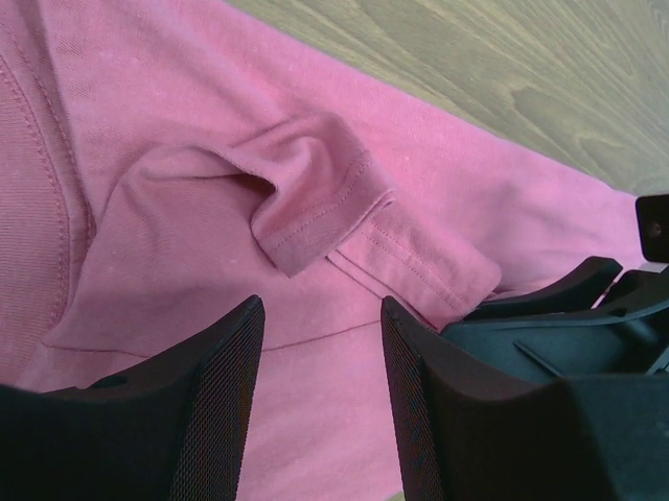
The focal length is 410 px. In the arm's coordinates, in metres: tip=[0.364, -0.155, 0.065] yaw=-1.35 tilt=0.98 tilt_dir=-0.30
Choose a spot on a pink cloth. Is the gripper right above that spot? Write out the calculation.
Pink cloth: at (195, 164)
Going straight down, the gripper lands at: (262, 290)
Error right in the picture ≈ -0.030 m
Error up in the picture ≈ 0.055 m
Picture right, in the arm's axes = (cos(yaw), sin(yaw)) = (cos(-1.35), sin(-1.35)) = (0.219, -0.976)
Picture up, in the arm's axes = (-sin(yaw), cos(yaw)) = (0.976, 0.219)
Move = error right × picture right + error up × picture up = -0.030 × (0.219, -0.976) + 0.055 × (0.976, 0.219) = (0.047, 0.041) m
Goal = tip + move = (0.364, -0.155) + (0.047, 0.041) = (0.411, -0.114) m
Length of the move = √(0.047² + 0.041²) = 0.062 m
Lined up (within 0.02 m)? 0.062 ≥ 0.02, so no
